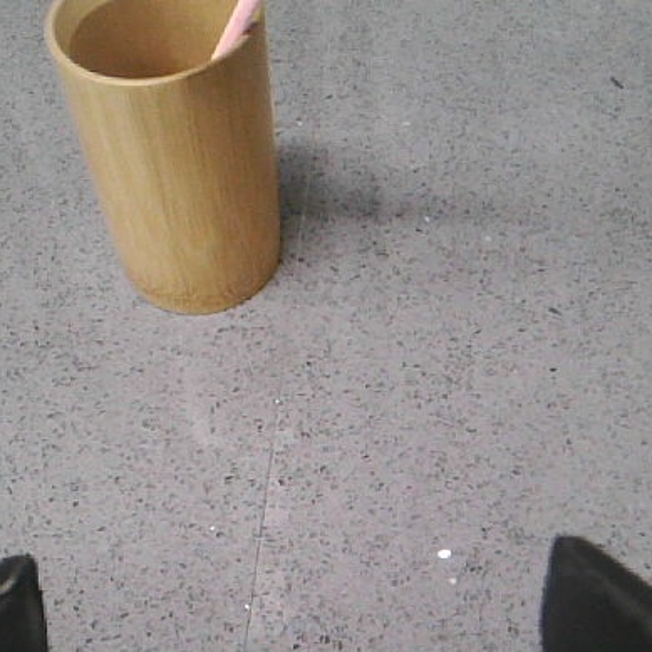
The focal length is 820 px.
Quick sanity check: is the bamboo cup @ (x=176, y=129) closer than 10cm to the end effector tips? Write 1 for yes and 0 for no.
0
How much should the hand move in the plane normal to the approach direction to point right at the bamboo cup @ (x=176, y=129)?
4.1cm left and 5.3cm up
